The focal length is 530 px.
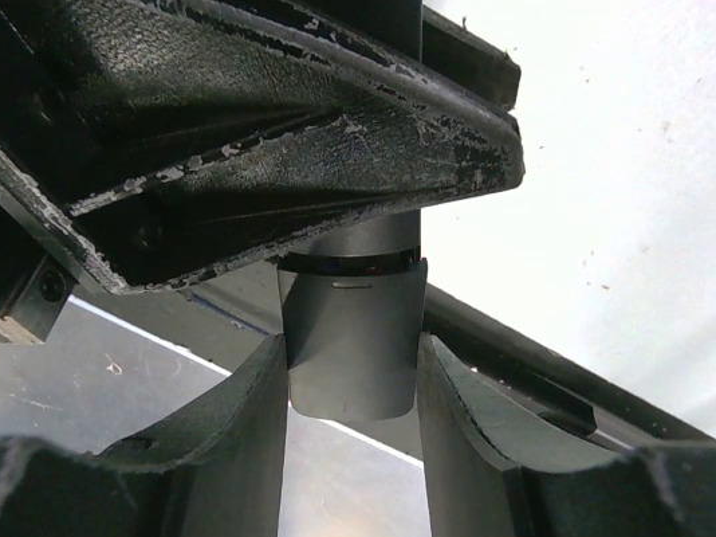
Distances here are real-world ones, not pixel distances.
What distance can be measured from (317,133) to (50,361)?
448mm

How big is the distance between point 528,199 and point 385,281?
148 millimetres

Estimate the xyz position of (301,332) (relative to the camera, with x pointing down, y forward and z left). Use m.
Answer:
(0.018, 0.144, 0.016)

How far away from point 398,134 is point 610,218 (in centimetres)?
20.2

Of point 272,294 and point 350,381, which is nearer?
point 350,381

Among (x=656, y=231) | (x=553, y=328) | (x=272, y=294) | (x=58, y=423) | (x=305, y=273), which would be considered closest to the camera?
(x=305, y=273)

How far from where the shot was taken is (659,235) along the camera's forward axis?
0.254 meters

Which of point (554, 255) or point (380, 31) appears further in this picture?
point (554, 255)

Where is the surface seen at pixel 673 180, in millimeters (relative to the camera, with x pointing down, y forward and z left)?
(-40, 235, -142)

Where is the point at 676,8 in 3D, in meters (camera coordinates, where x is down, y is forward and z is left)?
(-0.095, 0.193, -0.117)

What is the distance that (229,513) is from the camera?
0.071m

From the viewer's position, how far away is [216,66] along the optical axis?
0.081 m

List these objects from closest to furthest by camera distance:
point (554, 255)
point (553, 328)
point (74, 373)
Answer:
1. point (554, 255)
2. point (553, 328)
3. point (74, 373)

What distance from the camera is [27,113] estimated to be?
0.262ft

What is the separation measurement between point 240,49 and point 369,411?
4.35 inches

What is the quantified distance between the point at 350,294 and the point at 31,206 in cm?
7.3

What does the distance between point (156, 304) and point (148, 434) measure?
29.9cm

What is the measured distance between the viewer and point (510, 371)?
0.340m

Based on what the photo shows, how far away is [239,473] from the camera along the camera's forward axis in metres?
0.076

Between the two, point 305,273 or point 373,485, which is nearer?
point 305,273

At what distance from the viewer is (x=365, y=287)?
0.441 ft

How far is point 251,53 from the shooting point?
7.8cm

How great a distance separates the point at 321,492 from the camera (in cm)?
49.7
